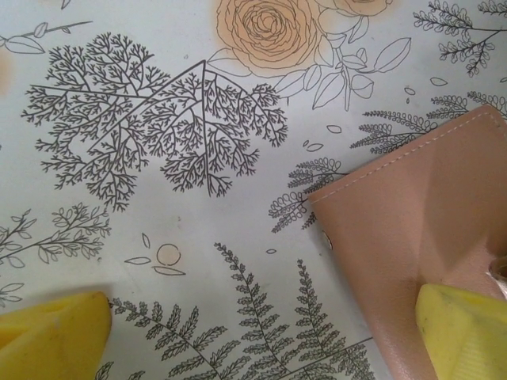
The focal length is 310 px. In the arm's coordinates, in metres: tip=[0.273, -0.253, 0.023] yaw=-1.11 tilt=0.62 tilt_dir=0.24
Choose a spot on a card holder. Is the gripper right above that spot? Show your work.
Card holder: pixel (412, 214)
Going straight down, the gripper lands at: (258, 298)
Error right in the picture ≈ 0.053 m
Error up in the picture ≈ 0.027 m
Picture right, in the arm's axes = (cos(yaw), sin(yaw)) = (cos(-1.11), sin(-1.11)) = (0.445, -0.896)
Picture up, in the arm's axes = (-sin(yaw), cos(yaw)) = (0.896, 0.445)
Move = error right · picture right + error up · picture up = 0.053 · (0.445, -0.896) + 0.027 · (0.896, 0.445) = (0.048, -0.035) m
New position = tip + move = (0.273, -0.253) + (0.048, -0.035) = (0.321, -0.288) m
Distance to move = √(0.048² + (-0.035)²) = 0.059 m
Lined up (within 0.02 m)? 0.059 ≥ 0.02, so no
